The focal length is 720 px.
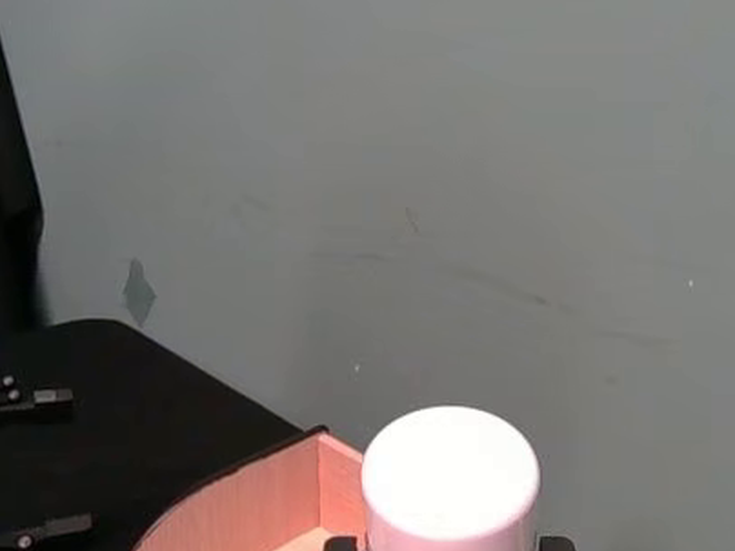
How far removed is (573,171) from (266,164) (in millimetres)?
269

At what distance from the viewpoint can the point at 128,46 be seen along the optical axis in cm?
68.0

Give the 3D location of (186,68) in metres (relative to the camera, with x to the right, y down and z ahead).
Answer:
(-0.149, -0.171, 0.621)

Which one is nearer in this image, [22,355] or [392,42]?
[392,42]

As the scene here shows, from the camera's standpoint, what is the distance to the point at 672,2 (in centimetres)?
33.0

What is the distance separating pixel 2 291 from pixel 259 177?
49.6 centimetres

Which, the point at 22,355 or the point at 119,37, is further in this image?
the point at 22,355

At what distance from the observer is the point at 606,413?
0.399 m

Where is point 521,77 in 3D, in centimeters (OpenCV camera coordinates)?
(8.4, -10.8, 39.5)

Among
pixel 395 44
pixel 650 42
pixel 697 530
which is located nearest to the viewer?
pixel 650 42

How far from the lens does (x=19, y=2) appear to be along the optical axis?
81.4cm

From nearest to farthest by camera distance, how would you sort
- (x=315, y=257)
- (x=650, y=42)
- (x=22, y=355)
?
(x=650, y=42)
(x=315, y=257)
(x=22, y=355)

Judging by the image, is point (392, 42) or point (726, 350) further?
point (392, 42)

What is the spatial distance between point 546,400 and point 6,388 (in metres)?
0.296

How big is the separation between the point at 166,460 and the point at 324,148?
0.271 meters

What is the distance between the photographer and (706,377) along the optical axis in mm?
353

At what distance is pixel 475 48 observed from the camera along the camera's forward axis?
0.413 m

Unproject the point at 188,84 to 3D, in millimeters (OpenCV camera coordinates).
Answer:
(-149, -158, 625)

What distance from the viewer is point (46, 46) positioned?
79.4cm

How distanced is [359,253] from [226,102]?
176mm

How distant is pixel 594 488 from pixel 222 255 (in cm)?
38.1

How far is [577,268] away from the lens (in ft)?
1.295

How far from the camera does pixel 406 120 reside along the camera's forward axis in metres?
0.462
